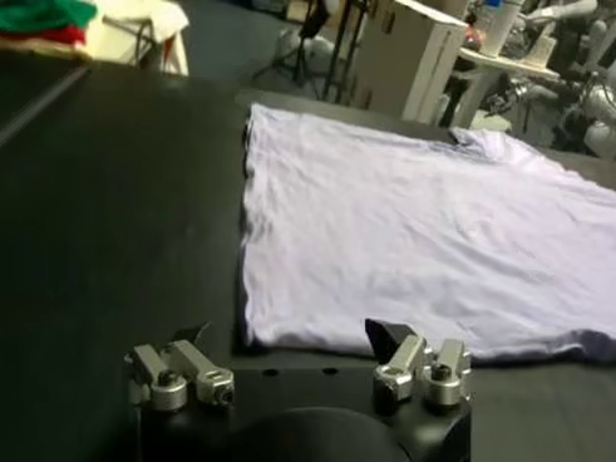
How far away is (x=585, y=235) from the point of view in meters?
0.51

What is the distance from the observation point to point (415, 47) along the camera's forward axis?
1.37 meters

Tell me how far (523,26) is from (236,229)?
9.410ft

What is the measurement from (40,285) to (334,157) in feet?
1.14

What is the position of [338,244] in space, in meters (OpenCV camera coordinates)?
(0.026, 0.012, 0.366)

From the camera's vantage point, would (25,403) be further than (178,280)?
No

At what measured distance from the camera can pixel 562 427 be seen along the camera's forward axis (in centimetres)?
27.3

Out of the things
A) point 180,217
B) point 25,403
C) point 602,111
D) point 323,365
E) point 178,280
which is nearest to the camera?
point 25,403

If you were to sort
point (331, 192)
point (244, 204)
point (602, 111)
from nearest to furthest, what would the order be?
point (244, 204) < point (331, 192) < point (602, 111)

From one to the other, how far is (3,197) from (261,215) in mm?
211

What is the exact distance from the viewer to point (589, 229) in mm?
523

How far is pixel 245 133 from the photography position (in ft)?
1.67

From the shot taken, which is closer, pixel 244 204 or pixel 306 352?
pixel 306 352

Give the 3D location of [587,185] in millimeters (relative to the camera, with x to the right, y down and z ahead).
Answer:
(419, -69, 649)

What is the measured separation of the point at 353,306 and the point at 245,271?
0.08 metres

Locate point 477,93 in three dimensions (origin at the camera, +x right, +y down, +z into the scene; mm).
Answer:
(632, -515, 1594)

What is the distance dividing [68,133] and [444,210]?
41.2 cm

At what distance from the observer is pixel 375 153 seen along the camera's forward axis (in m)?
0.54

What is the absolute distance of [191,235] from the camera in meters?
0.33

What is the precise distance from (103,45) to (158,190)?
439 mm

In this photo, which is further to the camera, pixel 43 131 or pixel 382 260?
pixel 43 131

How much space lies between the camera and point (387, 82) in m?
1.57

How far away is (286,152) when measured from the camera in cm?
48.5
